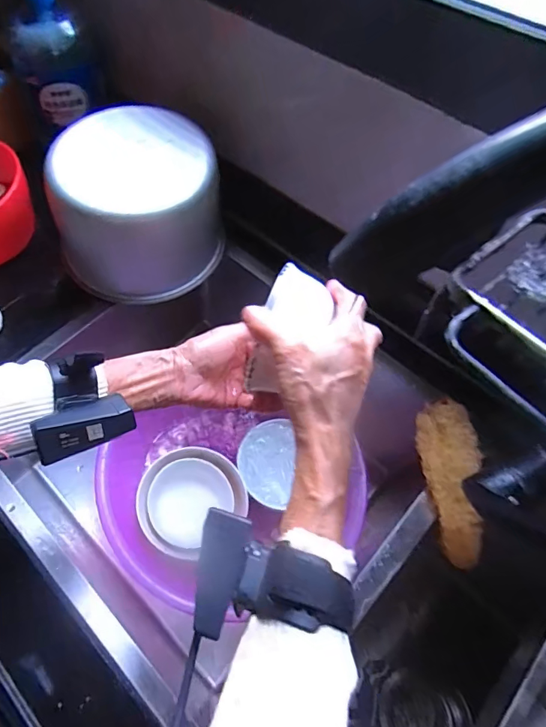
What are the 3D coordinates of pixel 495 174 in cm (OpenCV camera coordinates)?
(8.9, -8.0, 20.8)

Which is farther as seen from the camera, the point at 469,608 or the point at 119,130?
the point at 469,608

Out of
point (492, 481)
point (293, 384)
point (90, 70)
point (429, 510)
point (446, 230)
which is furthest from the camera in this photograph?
point (90, 70)

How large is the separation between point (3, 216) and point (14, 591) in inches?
18.73

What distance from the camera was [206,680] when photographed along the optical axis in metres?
0.25

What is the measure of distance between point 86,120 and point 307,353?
460mm

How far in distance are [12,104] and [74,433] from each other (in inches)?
23.07

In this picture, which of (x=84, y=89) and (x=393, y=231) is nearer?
(x=393, y=231)

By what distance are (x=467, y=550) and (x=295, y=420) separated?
294mm

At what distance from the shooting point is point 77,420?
0.29 meters

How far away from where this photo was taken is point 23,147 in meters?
0.66

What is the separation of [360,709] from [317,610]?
49.6 centimetres

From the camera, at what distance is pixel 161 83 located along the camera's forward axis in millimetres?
611

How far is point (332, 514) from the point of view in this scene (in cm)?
26.6

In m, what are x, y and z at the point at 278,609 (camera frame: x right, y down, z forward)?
(-0.001, 0.131, 0.240)

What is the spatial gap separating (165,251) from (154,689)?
458 mm

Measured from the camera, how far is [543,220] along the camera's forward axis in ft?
1.12

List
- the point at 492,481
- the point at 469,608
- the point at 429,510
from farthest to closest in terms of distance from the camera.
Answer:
the point at 469,608, the point at 429,510, the point at 492,481

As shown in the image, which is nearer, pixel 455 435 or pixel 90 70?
pixel 455 435

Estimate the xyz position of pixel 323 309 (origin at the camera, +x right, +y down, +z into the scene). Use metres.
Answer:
(0.035, -0.043, 0.376)

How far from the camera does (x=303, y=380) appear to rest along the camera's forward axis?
30.1cm

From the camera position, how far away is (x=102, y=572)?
59.2cm

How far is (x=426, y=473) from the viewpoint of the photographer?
508 millimetres
